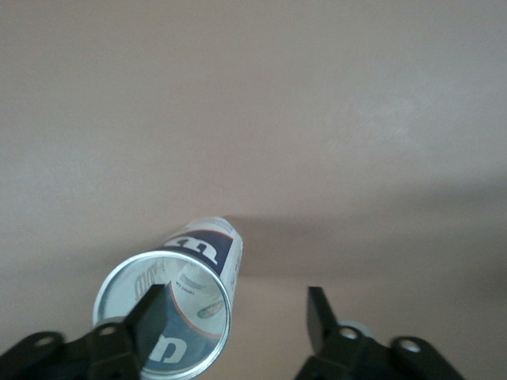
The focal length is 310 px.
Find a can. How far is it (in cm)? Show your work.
Pixel: (192, 350)
Edge pixels: (143, 253), (224, 343)
Span in the image = √((224 - 143)² + (343 - 253)²) = 121 px
Physical span ≈ 6.8 cm
Distance from the camera = focal length · physical span / span in the image = 310 · 6.8 / 121 = 17.4 cm
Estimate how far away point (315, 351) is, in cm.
12.8
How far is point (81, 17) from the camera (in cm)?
36.8
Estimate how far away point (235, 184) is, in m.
0.373
